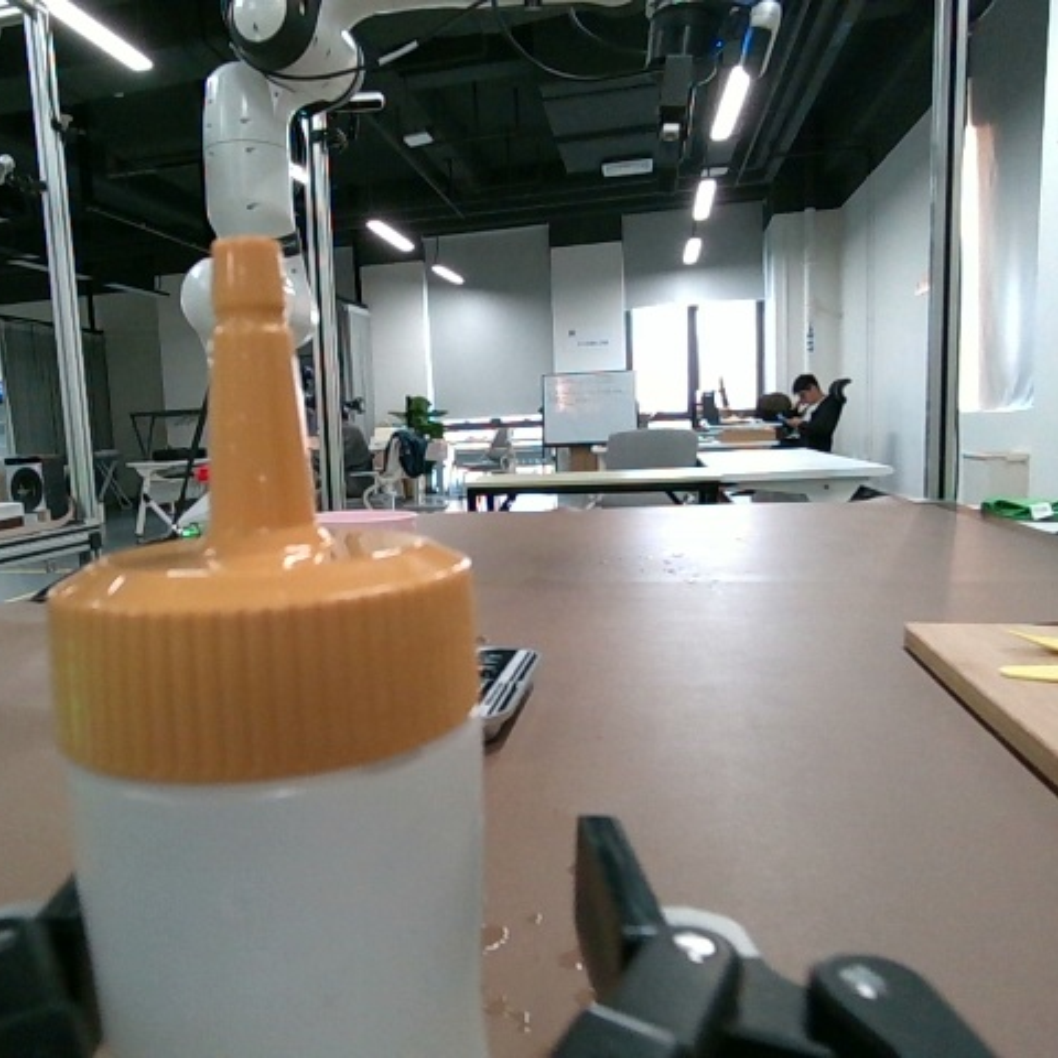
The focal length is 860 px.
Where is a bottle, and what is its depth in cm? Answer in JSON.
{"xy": [274, 838], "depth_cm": 8.7}
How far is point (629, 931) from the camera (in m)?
0.12
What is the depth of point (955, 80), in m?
1.40
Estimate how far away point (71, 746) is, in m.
0.10
